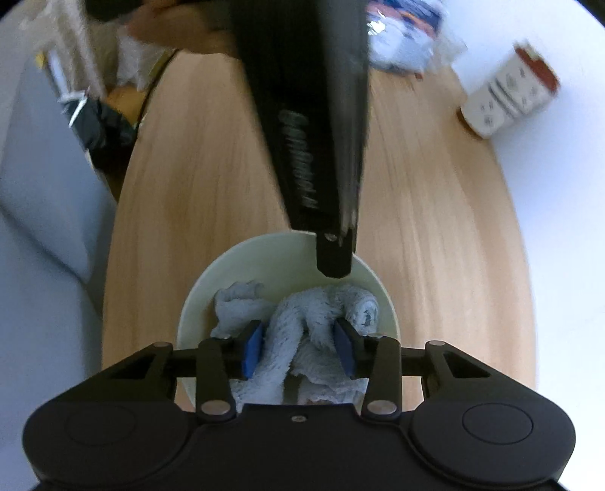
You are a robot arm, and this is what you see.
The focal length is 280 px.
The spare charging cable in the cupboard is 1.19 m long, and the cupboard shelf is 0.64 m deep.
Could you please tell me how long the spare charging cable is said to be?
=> 1.19 m
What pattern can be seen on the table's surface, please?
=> Light brown wood grain
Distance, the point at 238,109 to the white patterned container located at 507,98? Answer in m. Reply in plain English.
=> Roughly 0.364 m.
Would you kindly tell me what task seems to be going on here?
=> Handling a cloth in a bowl
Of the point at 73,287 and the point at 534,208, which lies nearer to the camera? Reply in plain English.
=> Should be the point at 73,287.
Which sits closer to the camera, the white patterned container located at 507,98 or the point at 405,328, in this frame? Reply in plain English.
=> That's the point at 405,328.
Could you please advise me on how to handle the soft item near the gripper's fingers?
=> Grip a fold of it firmly and lift slowly so it doesn't snag or drag the bowl along.
